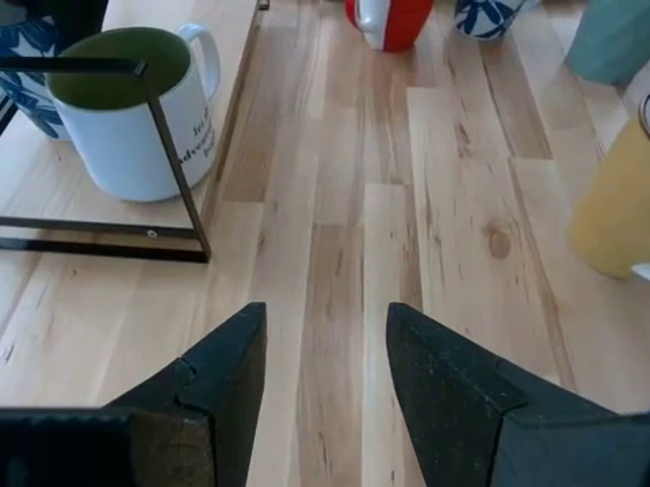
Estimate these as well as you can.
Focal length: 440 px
Q1. From the camera's view, if a tape measure were pulled out from the gripper to reach the yellow mug, which way would it extend, left or right?
A1. right

Q2. If I crop the image to keep only what lies left of the gripper, will the yellow mug still be in the crop?
A2. no

